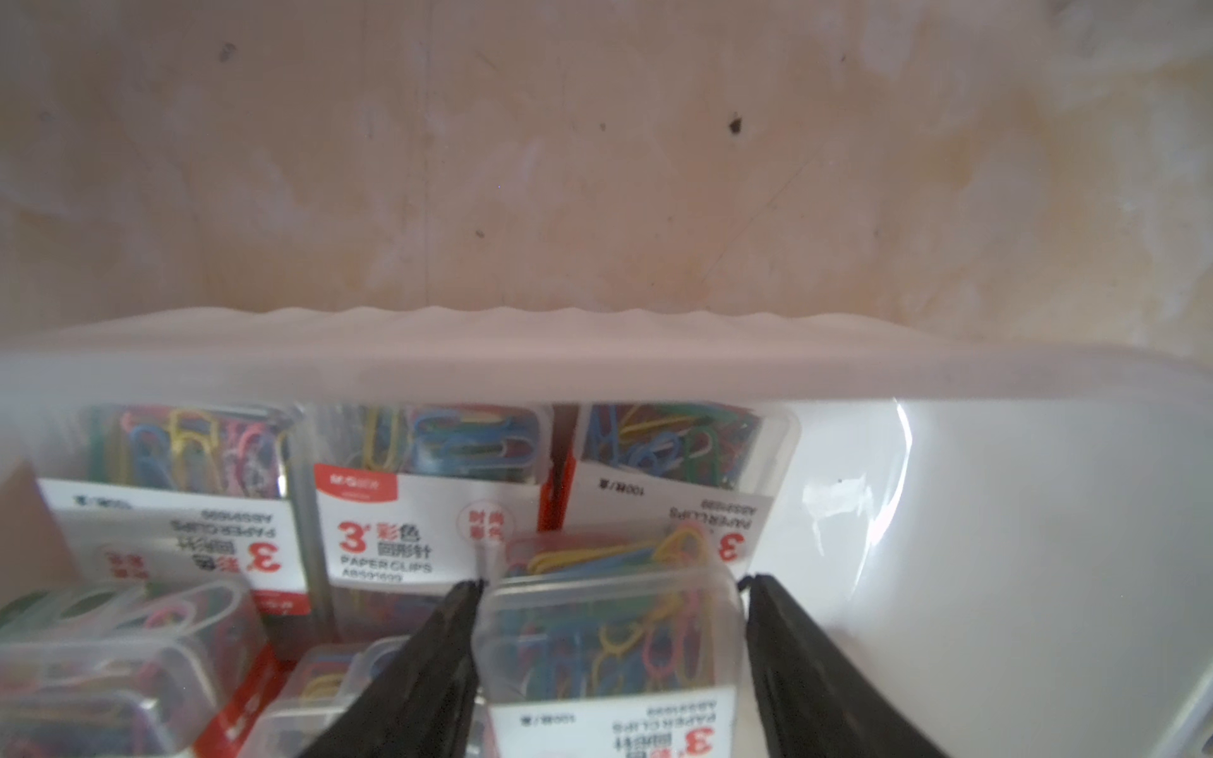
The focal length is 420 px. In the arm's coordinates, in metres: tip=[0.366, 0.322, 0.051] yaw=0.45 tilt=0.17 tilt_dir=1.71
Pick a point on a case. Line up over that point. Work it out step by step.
Case: at (132, 667)
Where the gripper would land: (614, 614)
Gap right in the picture ~ -0.092 m
Gap up in the picture ~ 0.002 m
Picture right, in the arm's axes = (cos(yaw), sin(yaw)) = (cos(0.45), sin(0.45)) = (0.900, 0.435)
Picture up, in the arm's axes = (-sin(yaw), cos(yaw)) = (-0.435, 0.900)
Move = gap right * picture right + gap up * picture up = -0.092 * (0.900, 0.435) + 0.002 * (-0.435, 0.900) = (-0.084, -0.038) m
Target = tip + move = (0.366, 0.322) + (-0.084, -0.038) = (0.282, 0.284) m
Distance to move = sqrt((-0.084)**2 + (-0.038)**2) = 0.092 m
Already lined up (within 0.02 m)? 0.092 >= 0.02, so no
